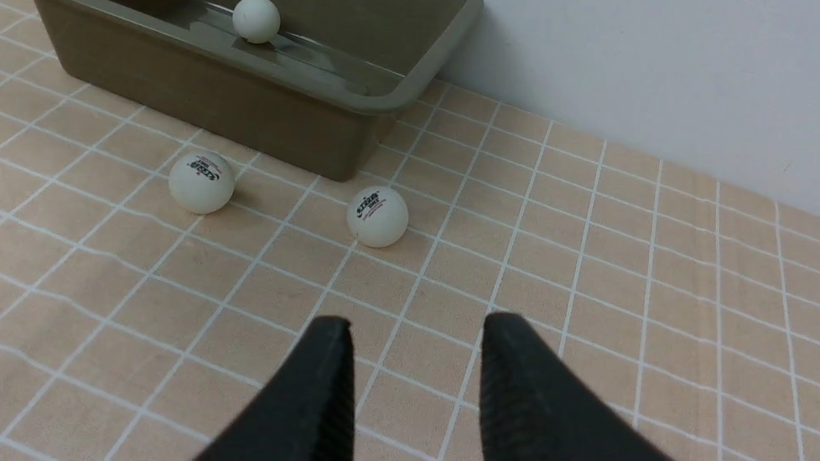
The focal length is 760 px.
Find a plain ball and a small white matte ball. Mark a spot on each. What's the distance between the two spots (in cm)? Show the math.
Plain ball: pixel (257, 22), depth ≈ 64.2 cm
Small white matte ball: pixel (376, 212), depth ≈ 47.3 cm
Offset in the image plane ≈ 18.4 cm
Depth offset = 64.2 - 47.3 = 16.9 cm
Total distance = sqrt(offset in the image plane^2 + depth offset^2) = sqrt(18.4^2 + 16.9^2) = 25.0 cm
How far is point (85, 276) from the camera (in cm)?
43.4
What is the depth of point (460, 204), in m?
0.551
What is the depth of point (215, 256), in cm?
46.5
